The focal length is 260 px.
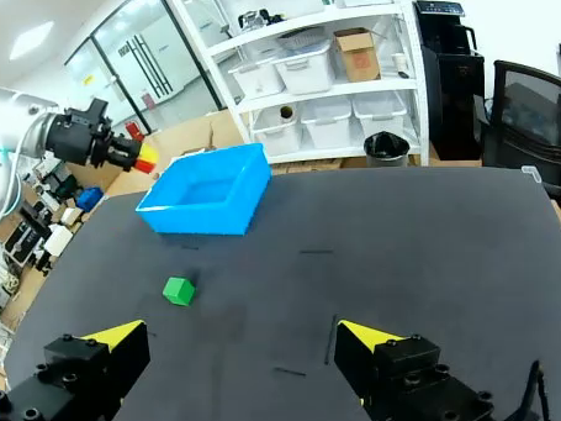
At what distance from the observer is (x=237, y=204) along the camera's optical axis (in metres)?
0.392

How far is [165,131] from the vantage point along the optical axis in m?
3.584

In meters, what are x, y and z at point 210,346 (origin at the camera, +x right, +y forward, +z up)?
(-0.084, 0.283, -0.167)

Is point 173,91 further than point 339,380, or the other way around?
point 173,91

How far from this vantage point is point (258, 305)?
310 millimetres

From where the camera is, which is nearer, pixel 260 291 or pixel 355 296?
pixel 355 296

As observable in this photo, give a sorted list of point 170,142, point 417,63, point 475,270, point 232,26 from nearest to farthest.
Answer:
point 475,270
point 417,63
point 232,26
point 170,142

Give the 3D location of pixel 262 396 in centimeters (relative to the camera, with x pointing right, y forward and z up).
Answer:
(-1.4, 22.1, -19.3)

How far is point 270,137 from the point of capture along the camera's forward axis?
161.6cm

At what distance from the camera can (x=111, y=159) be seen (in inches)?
13.38

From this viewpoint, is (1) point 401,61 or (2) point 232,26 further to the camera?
(2) point 232,26

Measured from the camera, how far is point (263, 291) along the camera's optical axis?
12.72 inches

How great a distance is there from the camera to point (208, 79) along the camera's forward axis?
10.337 ft

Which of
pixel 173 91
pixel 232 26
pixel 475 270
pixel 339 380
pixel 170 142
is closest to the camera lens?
pixel 339 380

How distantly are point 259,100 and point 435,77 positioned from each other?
1.057 metres

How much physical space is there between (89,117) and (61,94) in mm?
4855

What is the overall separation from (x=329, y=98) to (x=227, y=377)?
5.258ft

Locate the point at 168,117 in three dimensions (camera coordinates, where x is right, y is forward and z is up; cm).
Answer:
(-171.3, 365.3, 149.3)

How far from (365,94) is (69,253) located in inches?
66.92

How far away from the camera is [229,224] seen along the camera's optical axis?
0.399m

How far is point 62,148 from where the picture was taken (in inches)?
10.93

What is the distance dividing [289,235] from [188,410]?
27.7 centimetres

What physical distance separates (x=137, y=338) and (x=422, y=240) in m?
0.325
